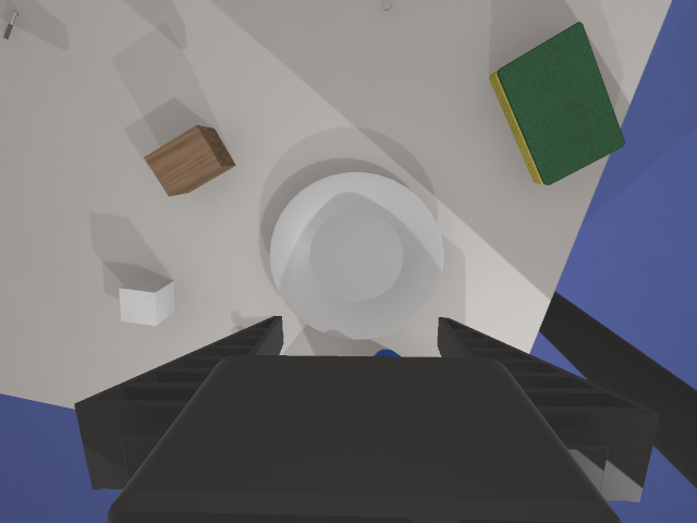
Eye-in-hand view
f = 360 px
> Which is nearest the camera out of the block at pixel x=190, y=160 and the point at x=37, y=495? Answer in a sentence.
The block at pixel x=190, y=160 is closer to the camera.
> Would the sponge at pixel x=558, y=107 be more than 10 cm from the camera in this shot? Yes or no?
Yes
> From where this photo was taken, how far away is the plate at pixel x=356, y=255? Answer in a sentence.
It's about 32.8 cm away.
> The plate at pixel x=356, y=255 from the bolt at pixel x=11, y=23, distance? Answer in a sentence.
I'd say 33.9 cm.
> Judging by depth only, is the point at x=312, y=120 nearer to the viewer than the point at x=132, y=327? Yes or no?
Yes
